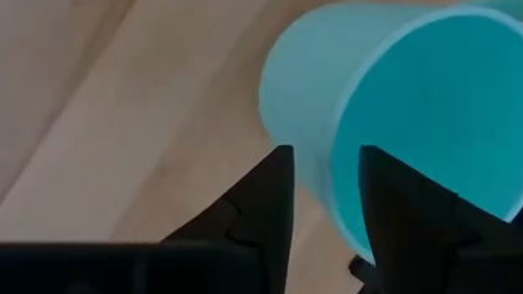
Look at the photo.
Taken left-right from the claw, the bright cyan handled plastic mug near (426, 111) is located 46 mm to the right.
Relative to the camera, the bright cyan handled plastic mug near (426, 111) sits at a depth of 169 mm.
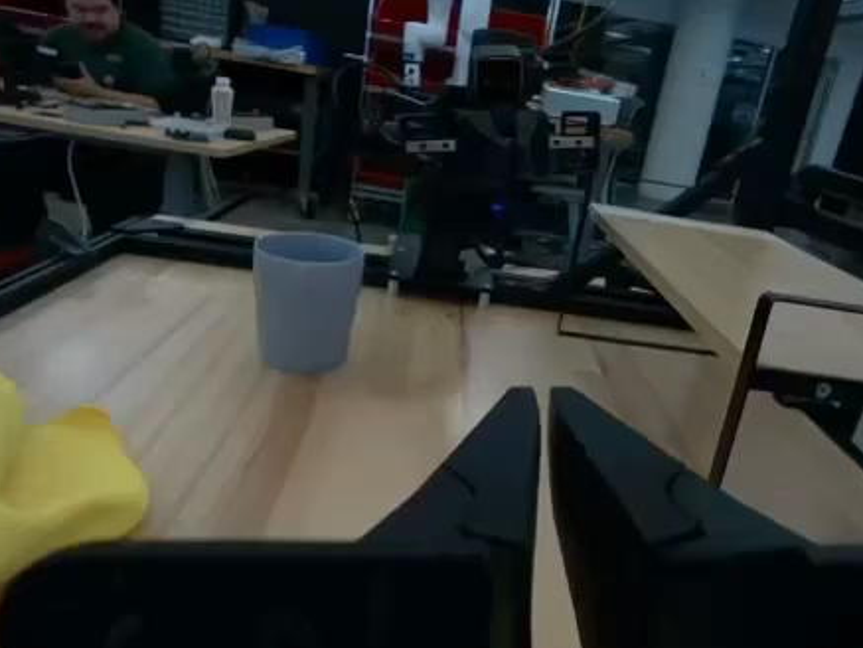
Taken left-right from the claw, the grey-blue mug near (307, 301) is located 158 mm to the left.
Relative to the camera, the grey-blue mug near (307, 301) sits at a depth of 500 mm.
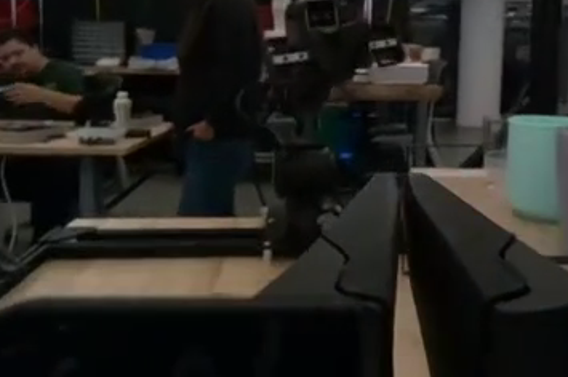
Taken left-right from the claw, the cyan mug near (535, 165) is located 148 mm to the right.
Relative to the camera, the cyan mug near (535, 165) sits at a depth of 476 mm.
